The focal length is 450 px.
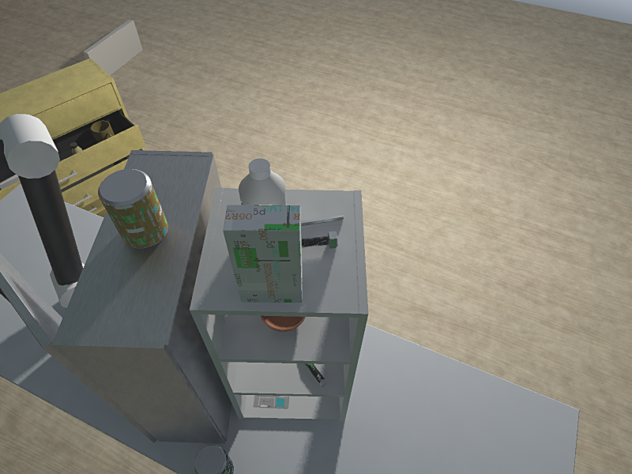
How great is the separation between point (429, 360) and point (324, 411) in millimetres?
311

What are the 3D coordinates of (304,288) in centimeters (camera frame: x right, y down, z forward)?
(-1.7, 7.7, 66.5)

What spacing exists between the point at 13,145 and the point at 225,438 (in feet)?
2.480

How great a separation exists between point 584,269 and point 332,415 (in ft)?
6.602

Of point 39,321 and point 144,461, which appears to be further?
point 144,461

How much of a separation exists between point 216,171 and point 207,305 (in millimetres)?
322

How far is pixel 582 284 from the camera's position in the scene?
2.406m

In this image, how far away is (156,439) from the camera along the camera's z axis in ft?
3.423

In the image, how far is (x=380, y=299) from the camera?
233.6 cm

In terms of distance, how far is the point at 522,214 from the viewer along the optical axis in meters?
2.701

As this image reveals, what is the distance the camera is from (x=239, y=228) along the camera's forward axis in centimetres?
51.6

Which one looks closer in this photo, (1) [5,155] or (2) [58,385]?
(1) [5,155]

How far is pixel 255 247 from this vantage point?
0.541 metres

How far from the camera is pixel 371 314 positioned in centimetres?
228.3

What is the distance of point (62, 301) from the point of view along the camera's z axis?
1154mm

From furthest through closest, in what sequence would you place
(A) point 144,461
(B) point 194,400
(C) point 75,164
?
(C) point 75,164, (A) point 144,461, (B) point 194,400

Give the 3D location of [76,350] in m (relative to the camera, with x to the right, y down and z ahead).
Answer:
(-0.336, 0.159, 0.625)
